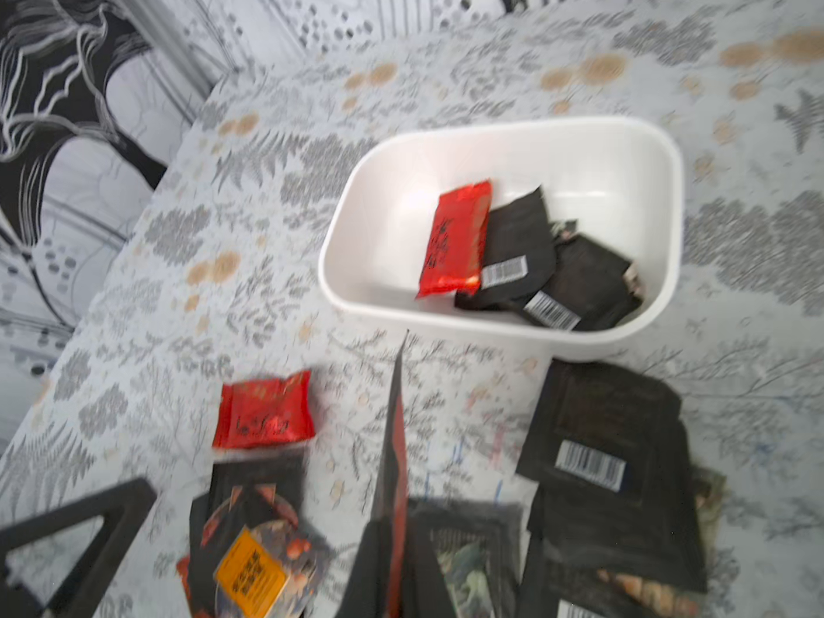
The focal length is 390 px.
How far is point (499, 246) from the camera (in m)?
0.322
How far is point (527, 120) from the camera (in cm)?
39.2
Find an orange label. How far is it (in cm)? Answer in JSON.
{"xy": [249, 572], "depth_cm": 28.0}
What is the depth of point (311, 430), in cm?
32.2
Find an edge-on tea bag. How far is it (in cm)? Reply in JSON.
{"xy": [518, 261], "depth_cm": 30.6}
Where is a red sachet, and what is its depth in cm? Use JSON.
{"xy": [455, 246], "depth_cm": 32.8}
